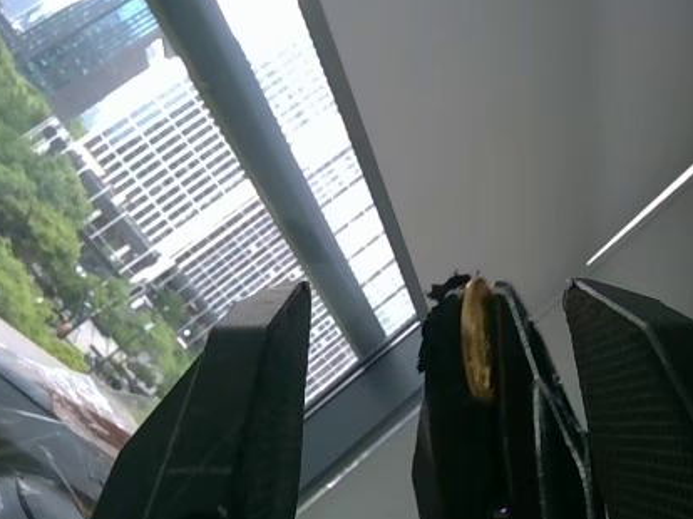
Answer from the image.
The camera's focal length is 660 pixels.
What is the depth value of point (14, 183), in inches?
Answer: 45.8 inches.
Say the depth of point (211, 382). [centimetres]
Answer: 7.1 centimetres.
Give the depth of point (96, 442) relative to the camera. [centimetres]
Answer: 46.3 centimetres.
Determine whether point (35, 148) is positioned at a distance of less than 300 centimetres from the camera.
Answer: Yes.
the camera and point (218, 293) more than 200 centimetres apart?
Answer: No.
